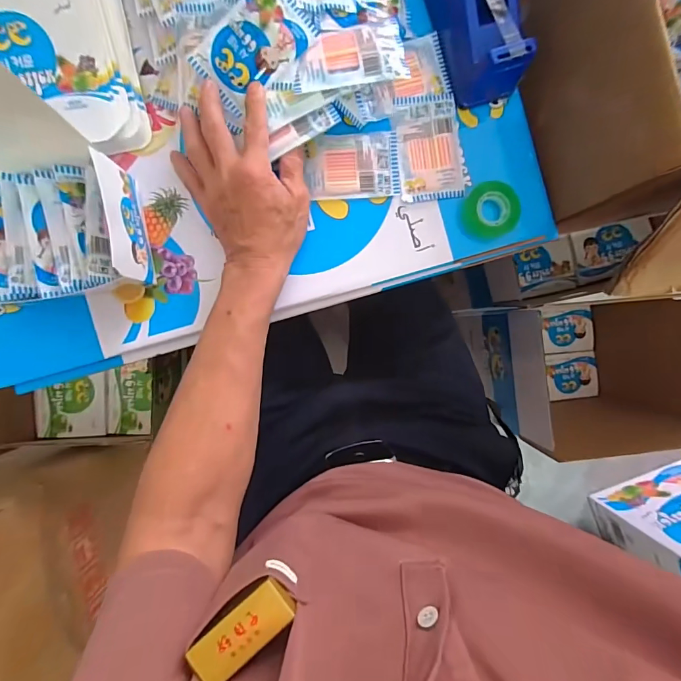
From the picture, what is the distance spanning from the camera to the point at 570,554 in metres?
0.231

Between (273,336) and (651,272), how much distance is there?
1.323ft

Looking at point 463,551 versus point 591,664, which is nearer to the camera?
point 591,664

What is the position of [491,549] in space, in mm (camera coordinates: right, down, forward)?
(93, 128, 250)

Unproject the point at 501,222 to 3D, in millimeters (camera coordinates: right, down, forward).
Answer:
(164, -122, 405)

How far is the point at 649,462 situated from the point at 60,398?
1404mm

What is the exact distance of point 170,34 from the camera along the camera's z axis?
366 mm

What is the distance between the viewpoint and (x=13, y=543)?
0.415 meters

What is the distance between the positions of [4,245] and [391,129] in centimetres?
37.0

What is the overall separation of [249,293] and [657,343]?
769 millimetres

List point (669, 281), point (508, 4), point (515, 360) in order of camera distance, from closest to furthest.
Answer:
point (508, 4) < point (669, 281) < point (515, 360)

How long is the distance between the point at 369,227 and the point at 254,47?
0.617ft

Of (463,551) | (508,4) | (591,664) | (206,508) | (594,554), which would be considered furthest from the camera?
(508,4)

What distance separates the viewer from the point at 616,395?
852mm

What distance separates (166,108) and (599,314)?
2.978 feet

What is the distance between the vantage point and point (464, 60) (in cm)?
37.7

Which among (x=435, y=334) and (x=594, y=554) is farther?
(x=435, y=334)

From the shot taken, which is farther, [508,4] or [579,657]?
[508,4]

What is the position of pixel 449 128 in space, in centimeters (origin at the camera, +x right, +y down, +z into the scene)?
(11.0, -21.6, 40.1)

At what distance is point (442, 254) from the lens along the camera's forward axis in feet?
1.354

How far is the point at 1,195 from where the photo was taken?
341 mm

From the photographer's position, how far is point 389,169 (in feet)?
1.324

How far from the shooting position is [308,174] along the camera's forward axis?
0.399 metres
